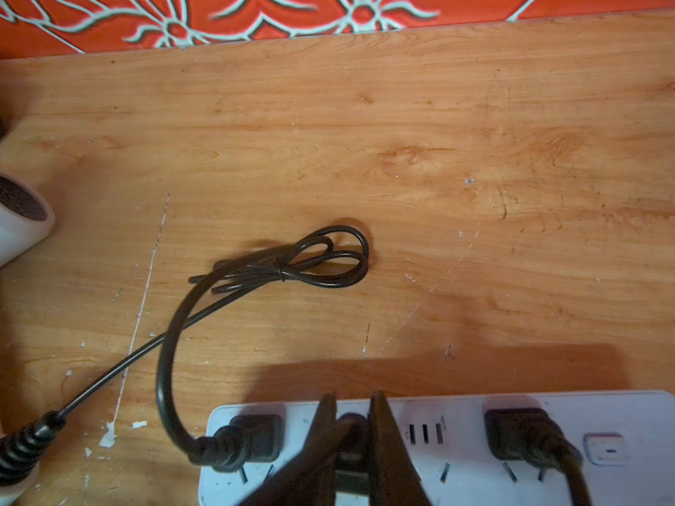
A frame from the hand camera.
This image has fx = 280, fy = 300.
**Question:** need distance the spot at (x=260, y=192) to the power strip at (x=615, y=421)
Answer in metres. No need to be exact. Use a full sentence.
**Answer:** The real-world distance between the spot at (x=260, y=192) and the power strip at (x=615, y=421) is approximately 0.26 meters.

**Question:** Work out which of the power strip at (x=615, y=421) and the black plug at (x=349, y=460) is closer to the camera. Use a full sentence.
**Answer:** From the camera's viewpoint, the closer of the power strip at (x=615, y=421) and the black plug at (x=349, y=460) is the black plug.

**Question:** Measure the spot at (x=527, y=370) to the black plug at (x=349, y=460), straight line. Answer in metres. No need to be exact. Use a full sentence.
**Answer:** In the real scene, the spot at (x=527, y=370) and the black plug at (x=349, y=460) are separated by 0.13 meters, point to point.

